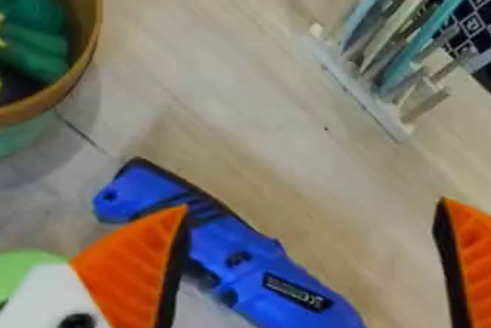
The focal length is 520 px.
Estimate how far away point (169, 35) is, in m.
0.39
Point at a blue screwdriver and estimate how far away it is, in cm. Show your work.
Location: (238, 268)
Edges: (224, 304), (270, 238)
Size in pixels = sqrt((270 - 224)**2 + (304 - 238)**2) = 80 px
Physical size ~ 5.0 cm
Depth = focal length * physical size / size in pixels = 520 * 5.0 / 80 = 32.5 cm
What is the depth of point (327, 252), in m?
0.40
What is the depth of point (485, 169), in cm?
51.8
